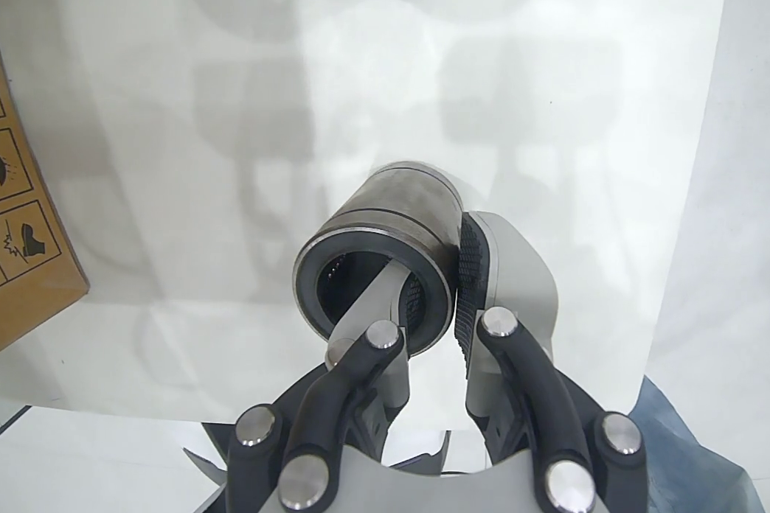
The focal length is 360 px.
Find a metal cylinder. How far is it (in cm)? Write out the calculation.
Position in the image: (405, 214)
Edges: (310, 239), (456, 266)
Apparent span = √((456 − 310)² + (266 − 239)²) = 148 px
True span ≈ 4.5 cm
Distance from the camera = focal length × true span ÷ apparent span = 360 × 4.5 ÷ 148 = 10.9 cm
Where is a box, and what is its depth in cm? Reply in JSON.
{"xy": [41, 284], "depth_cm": 18.4}
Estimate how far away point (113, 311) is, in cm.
22.3
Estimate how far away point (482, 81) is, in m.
0.16
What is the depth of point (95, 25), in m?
0.15
